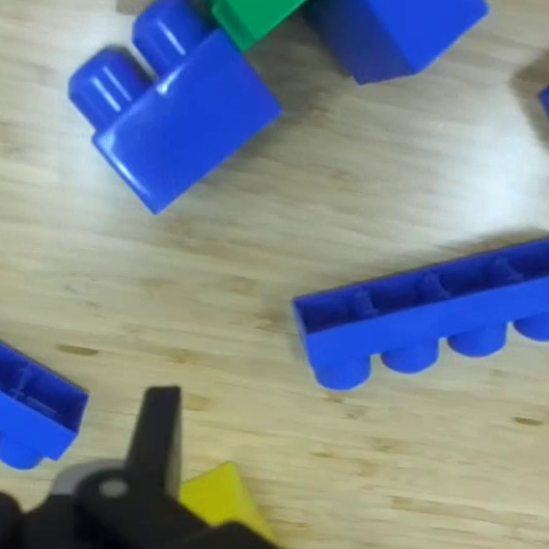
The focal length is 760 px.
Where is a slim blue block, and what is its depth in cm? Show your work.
Location: (442, 308)
Endpoints: (438, 264), (459, 352)
Size in the image = sqrt((459 - 438)^2 + (352 - 264)^2) = 90 px
Real size ≈ 4.1 cm
Depth = focal length * real size / size in the image = 760 * 4.1 / 90 = 34.6 cm
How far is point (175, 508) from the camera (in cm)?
11.0
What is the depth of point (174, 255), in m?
0.336
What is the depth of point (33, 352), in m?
0.348
